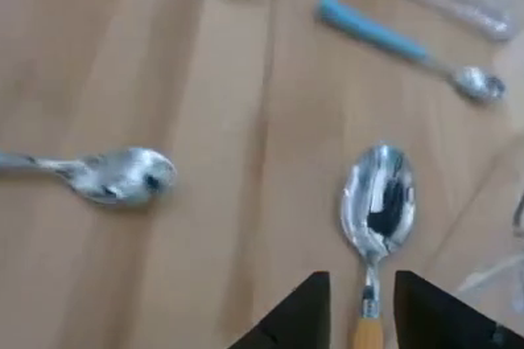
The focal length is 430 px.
<question>Would the hand remain short of the orange-handled spoon at pixel column 371, row 259 following a 2 inches forward move along its axis? Reply YES or NO.</question>
<answer>YES</answer>
<question>Where does the orange-handled spoon at pixel column 371, row 259 sit, left or right, with respect to the gripper?</question>
<answer>Right</answer>
